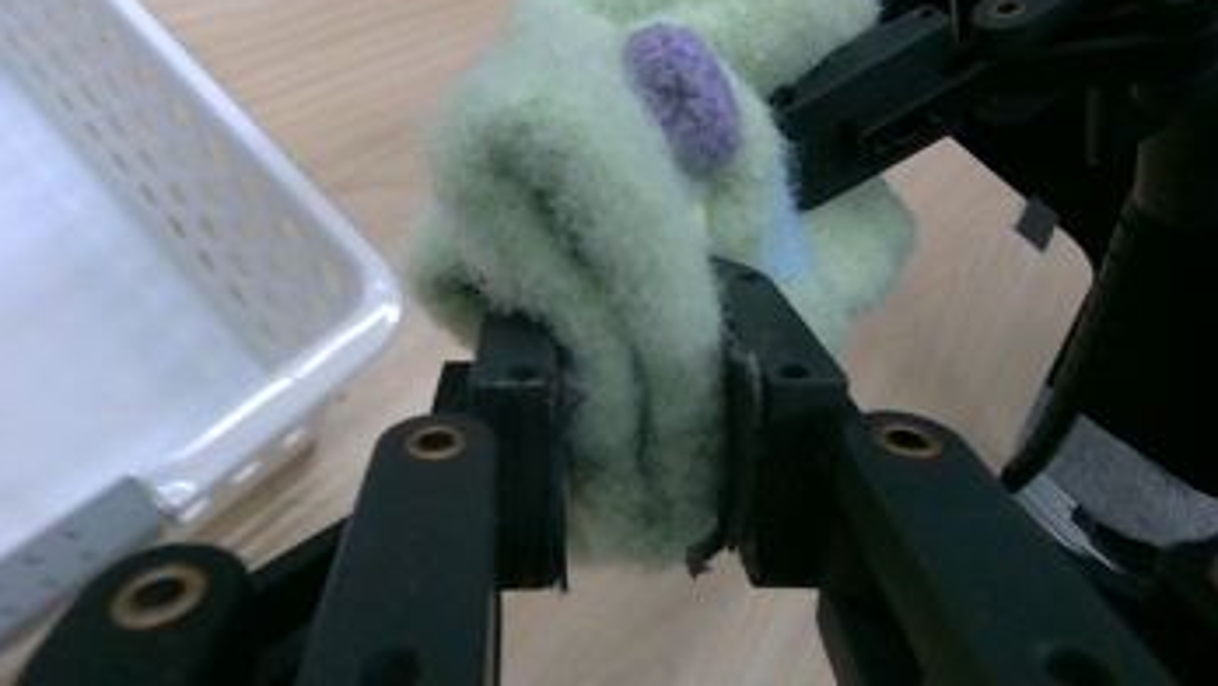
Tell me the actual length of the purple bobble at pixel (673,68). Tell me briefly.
Around 1.8 cm long.
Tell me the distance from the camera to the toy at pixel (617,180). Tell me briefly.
Depth: 7.4 cm.
